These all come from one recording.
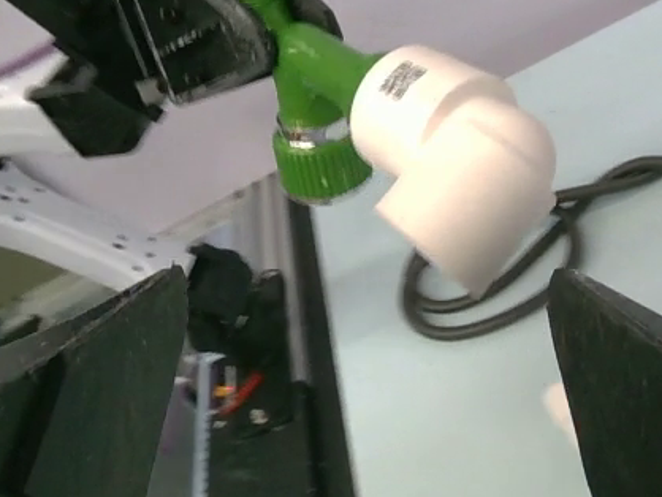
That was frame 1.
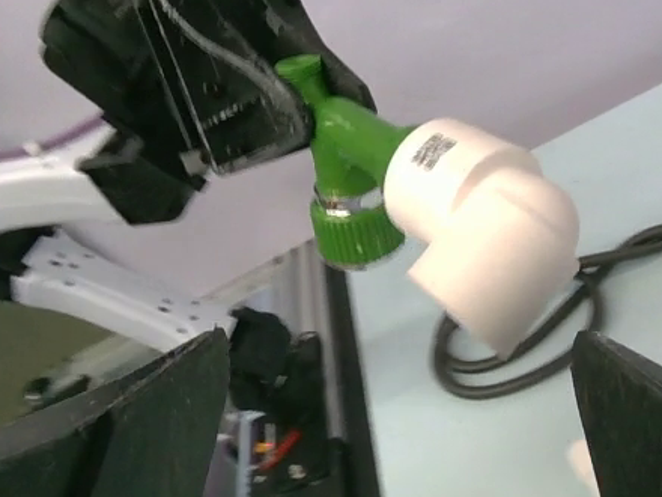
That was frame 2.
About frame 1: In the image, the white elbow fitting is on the right.
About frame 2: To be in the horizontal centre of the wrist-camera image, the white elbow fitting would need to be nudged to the left.
